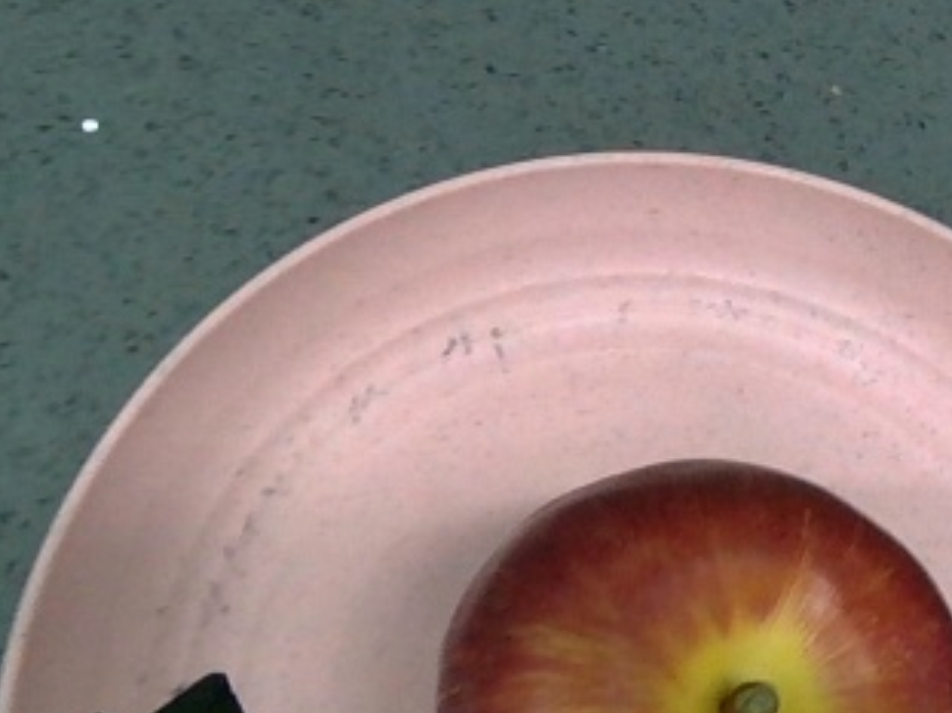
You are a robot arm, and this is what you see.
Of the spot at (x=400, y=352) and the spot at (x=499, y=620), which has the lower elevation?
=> The spot at (x=400, y=352)
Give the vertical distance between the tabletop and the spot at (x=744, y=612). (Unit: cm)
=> 8 cm
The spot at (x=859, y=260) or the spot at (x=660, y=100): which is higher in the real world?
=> The spot at (x=859, y=260)
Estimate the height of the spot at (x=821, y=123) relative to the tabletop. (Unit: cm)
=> 0 cm
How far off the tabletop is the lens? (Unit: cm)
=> 22 cm
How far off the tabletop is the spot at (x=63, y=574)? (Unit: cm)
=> 3 cm
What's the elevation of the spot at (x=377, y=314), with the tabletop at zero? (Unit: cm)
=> 2 cm
